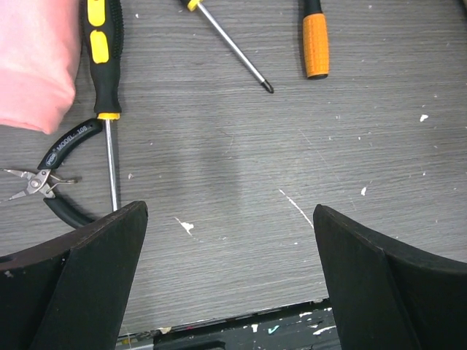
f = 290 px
Question: Still short of the pliers at [70, 215] after the jaws advance 9 centimetres straight ahead?
Answer: No.

Question: to reach the pliers at [70, 215] do the jaws go right?
Answer: No.

Question: How far left/right must the TCP travel to sit in line with the shaft at [109, 140]?
Answer: Left by 10.1 centimetres.

Question: What is the distance that the fingertips are from the thin screwdriver at [230, 43]?
Answer: 16.9 centimetres.

Question: How far does the TCP still need to travel forward to reach the level of the shaft at [109, 140]?
Answer: 9.1 centimetres.

